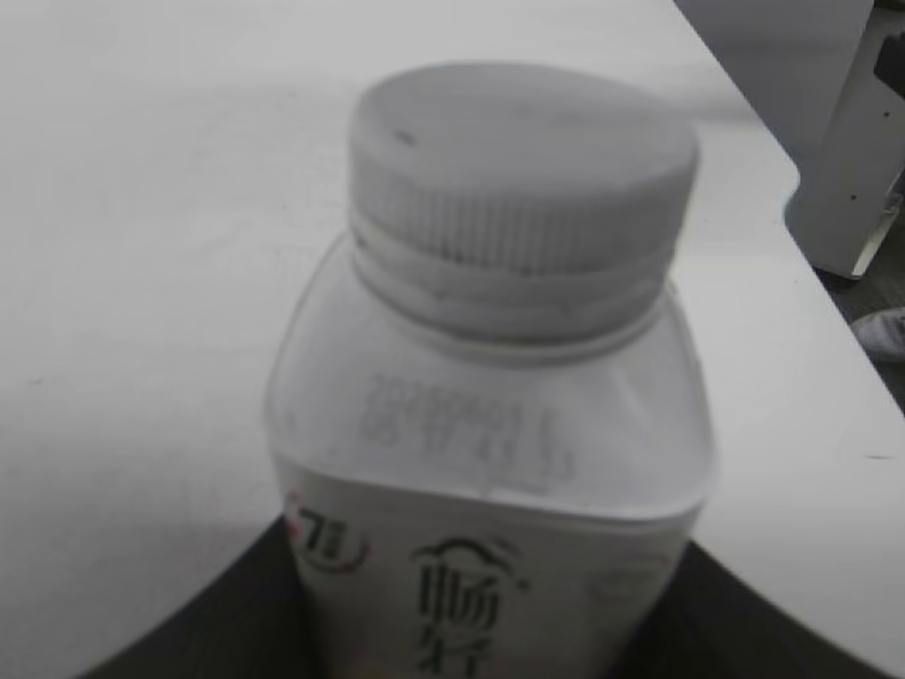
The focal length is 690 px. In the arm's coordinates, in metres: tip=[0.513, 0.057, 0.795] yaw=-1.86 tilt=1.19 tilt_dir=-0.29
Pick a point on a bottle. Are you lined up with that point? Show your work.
Bottle: at (447, 558)
Spot straight below the gripper: (463, 629)
Gap right in the image ≈ -0.004 m
Gap up in the image ≈ -0.025 m, ignoring height (the point only appears above the landing spot because of the viewpoint)
Image right, in the arm's axes = (cos(yaw), sin(yaw)) = (cos(-1.86), sin(-1.86)) = (-0.285, -0.958)
Image up, in the arm's axes = (-sin(yaw), cos(yaw)) = (0.958, -0.285)
Move = gap right · image right + gap up · image up = -0.004 · (-0.285, -0.958) + (-0.025) · (0.958, -0.285) = (-0.023, 0.011) m
Goal = tip + move = (0.513, 0.057) + (-0.023, 0.011) = (0.490, 0.068) m
Length of the move = √((-0.023)² + 0.011²) = 0.025 m
Lined up (within 0.02 m)? 0.025 ≥ 0.02, so no
